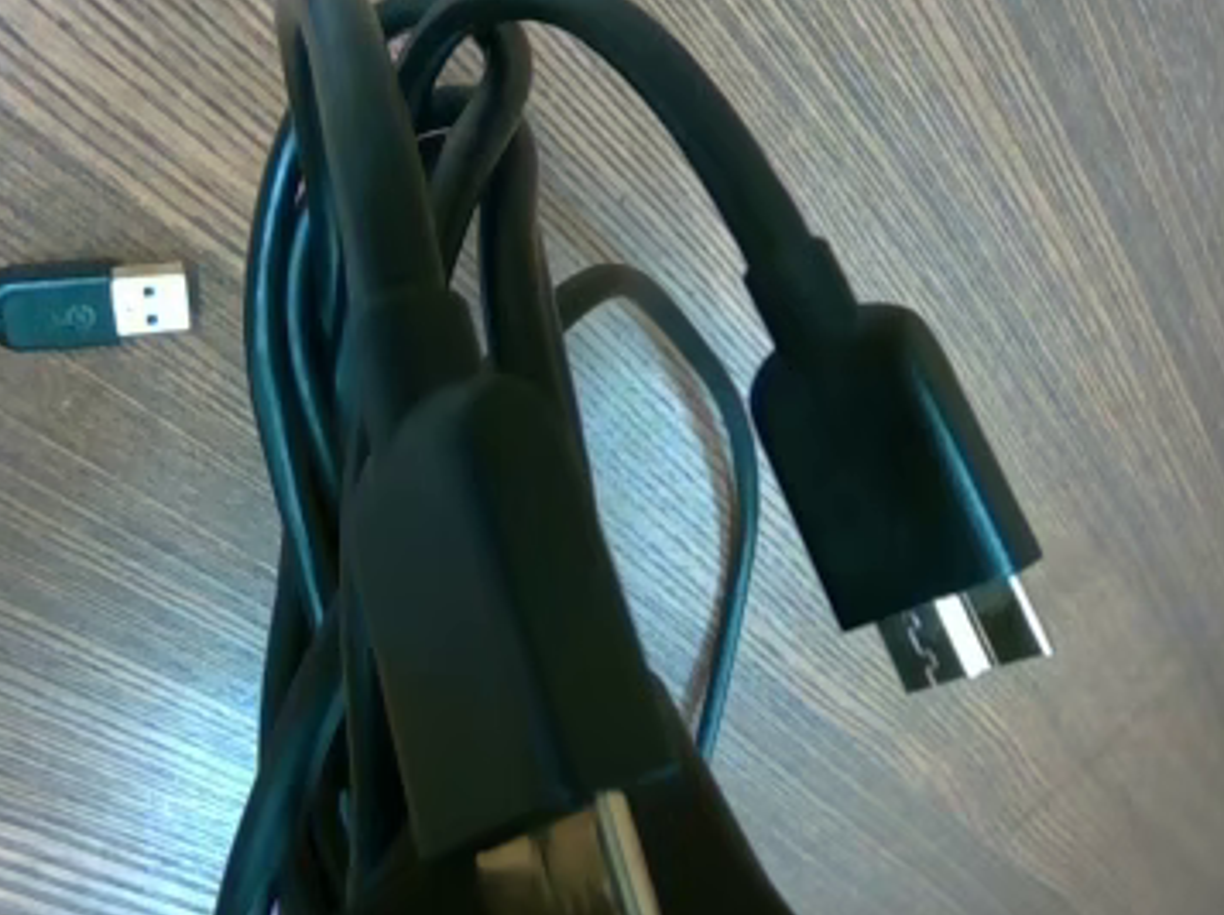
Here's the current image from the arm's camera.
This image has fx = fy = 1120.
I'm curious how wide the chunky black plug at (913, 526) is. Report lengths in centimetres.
1.6 cm

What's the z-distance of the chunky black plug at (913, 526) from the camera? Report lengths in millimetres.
83 mm

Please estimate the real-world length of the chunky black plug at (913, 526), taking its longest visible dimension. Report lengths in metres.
0.029 m

